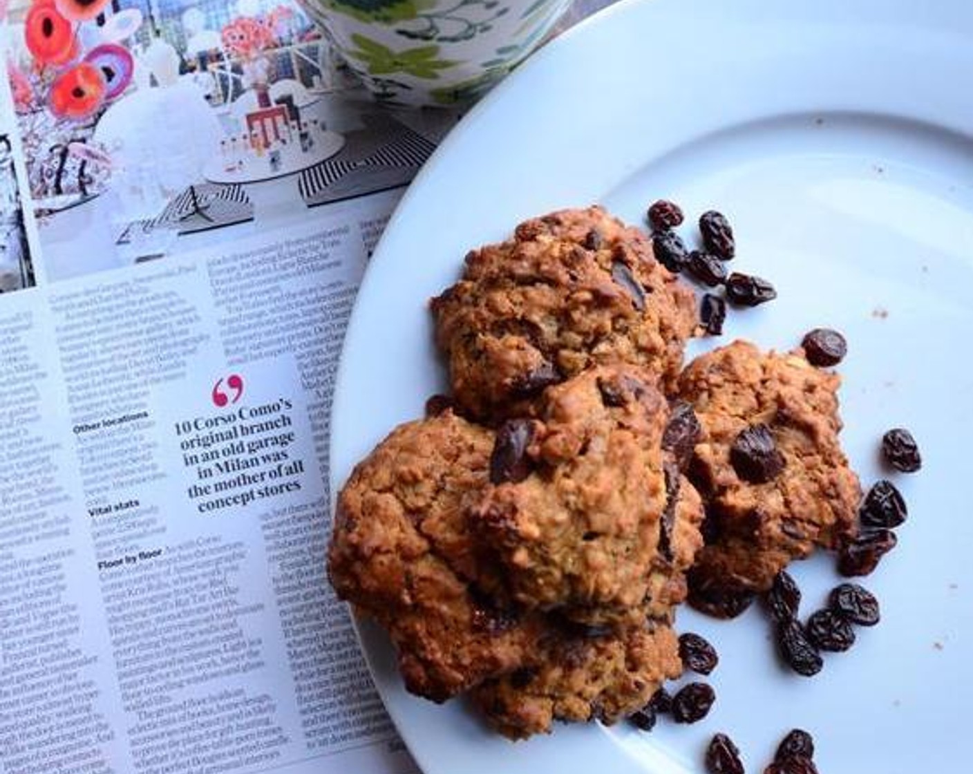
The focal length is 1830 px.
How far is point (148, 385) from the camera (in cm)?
48.4
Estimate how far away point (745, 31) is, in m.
0.466
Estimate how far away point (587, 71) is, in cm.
46.3
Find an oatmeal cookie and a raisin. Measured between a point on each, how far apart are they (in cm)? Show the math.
Oatmeal cookie: at (427, 558), depth ≈ 41.3 cm
Raisin: at (682, 432), depth ≈ 42.5 cm
Difference across the image ≈ 6.5 cm
Depth difference = 42.5 - 41.3 = 1.2 cm
Total distance = √(difference across the image² + depth difference²) = √(6.5² + 1.2²) = 6.6 cm
